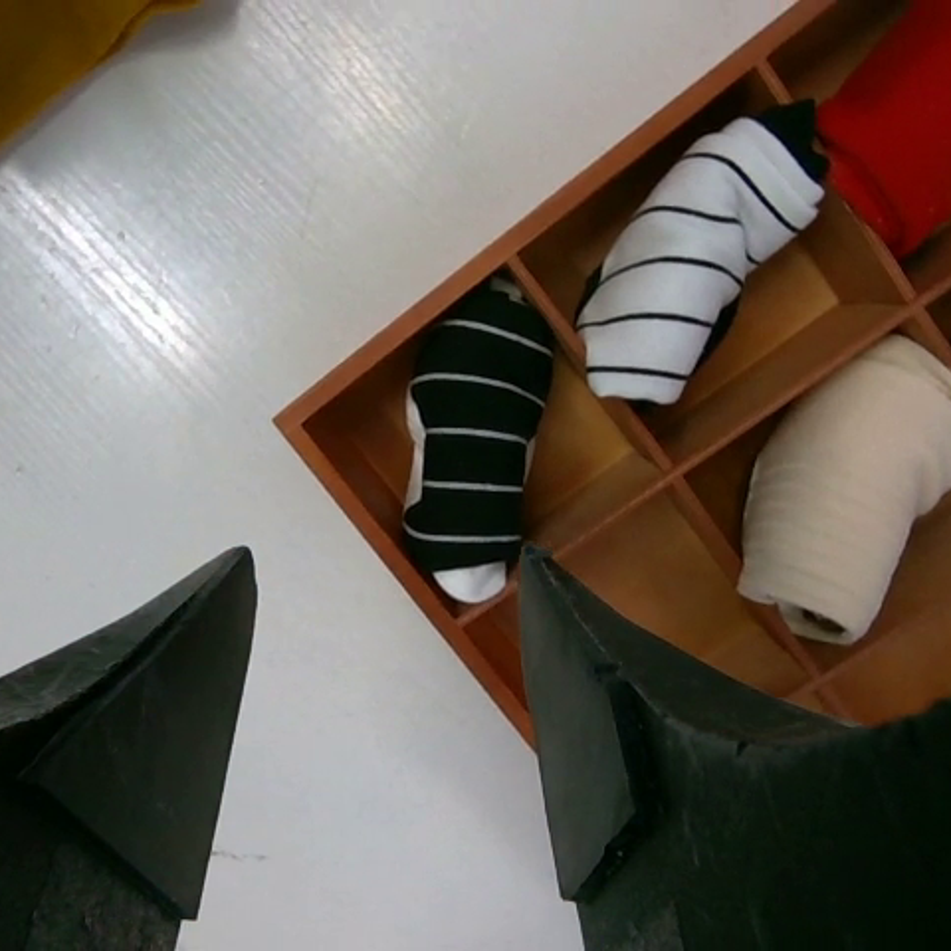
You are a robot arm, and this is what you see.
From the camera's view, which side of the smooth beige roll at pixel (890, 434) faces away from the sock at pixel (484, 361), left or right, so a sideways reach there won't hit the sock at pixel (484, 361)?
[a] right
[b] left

[a] right

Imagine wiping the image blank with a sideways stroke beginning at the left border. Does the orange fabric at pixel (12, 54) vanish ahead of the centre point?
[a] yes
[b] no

[a] yes

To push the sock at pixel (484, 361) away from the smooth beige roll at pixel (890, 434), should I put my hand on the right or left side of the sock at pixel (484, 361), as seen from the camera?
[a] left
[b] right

[b] right

